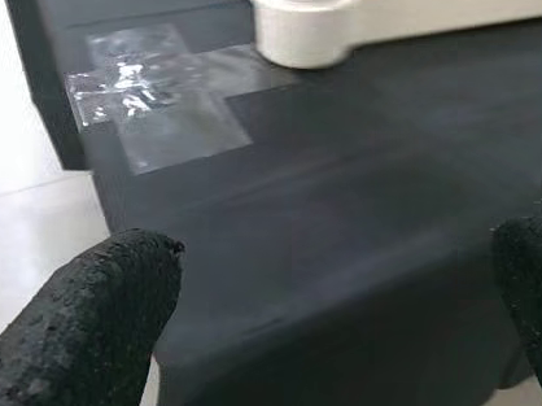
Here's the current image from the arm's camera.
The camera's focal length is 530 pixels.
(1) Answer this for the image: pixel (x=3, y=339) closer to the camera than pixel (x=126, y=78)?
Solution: yes
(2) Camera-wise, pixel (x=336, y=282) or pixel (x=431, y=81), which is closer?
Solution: pixel (x=336, y=282)
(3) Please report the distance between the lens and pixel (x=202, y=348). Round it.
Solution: 16 cm
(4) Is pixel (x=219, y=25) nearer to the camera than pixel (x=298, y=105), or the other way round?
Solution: pixel (x=298, y=105)
